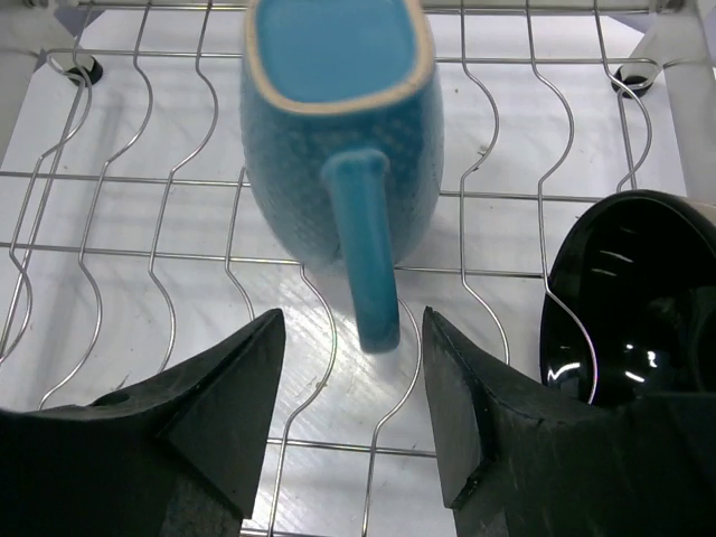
left or right from the fingertips to the dish rack located at (134, 201)	left
forward distance from the gripper tips along the gripper's pointing direction to the dish rack located at (134, 201)	13.2 cm
remaining TCP advance to the black-and-tan bowl located at (627, 302)	2.0 cm
forward gap from the gripper tips along the gripper's pointing direction to the blue mug located at (341, 112)	1.7 cm
